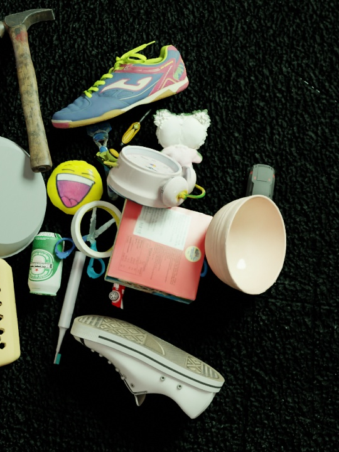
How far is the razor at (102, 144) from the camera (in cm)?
98.9
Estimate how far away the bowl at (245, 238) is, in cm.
89.3
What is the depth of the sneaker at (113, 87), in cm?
97.5
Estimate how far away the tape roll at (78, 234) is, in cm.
94.6
